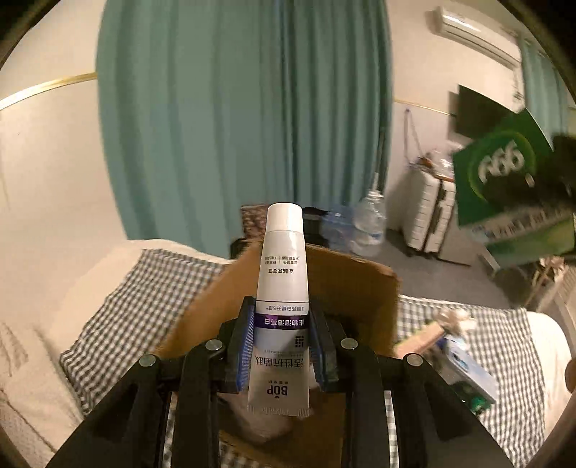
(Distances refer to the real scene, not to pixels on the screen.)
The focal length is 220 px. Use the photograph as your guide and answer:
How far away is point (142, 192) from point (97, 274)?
0.370 meters

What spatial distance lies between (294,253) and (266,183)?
1713mm

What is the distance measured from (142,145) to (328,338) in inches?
32.71

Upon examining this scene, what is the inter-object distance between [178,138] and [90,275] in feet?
2.022

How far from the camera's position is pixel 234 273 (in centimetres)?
29.9

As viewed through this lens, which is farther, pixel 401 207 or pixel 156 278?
pixel 401 207

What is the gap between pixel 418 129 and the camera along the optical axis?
132.6 cm

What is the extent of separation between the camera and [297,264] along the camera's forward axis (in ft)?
0.376

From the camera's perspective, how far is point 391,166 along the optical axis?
1.583 meters

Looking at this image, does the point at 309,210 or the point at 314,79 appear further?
the point at 309,210

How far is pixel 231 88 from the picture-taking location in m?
1.001

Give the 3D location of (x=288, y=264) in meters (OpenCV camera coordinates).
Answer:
(0.005, 0.009, 0.113)

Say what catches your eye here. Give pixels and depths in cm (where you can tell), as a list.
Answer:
- water bottle (370,223)
- checked cover (504,342)
- open cardboard box (352,288): 31.7 cm
- green curtain (234,126): 115.7 cm
- blue-white packet (464,363)

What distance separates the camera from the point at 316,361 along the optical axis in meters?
0.075

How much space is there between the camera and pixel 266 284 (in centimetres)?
11.1

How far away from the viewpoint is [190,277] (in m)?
0.462

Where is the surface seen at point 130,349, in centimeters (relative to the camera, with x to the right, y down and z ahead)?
(-28.0, 19.3, 31.7)

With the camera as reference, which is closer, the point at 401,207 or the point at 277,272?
the point at 277,272
